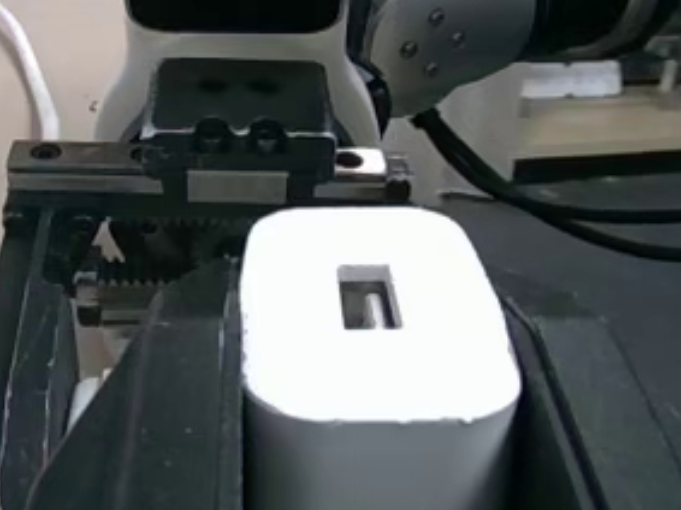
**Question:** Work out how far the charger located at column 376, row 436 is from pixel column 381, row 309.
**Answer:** Roughly 1.7 centimetres.

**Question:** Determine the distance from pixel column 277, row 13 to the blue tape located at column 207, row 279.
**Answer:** I can't answer that: there isn't a blue tape in the photo.

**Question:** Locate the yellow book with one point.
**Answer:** I don't see any yellow book in this image.

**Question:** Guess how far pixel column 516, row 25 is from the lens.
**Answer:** Maybe 29.0 centimetres.

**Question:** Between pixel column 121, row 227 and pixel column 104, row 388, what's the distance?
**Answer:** Looks like 11.5 centimetres.

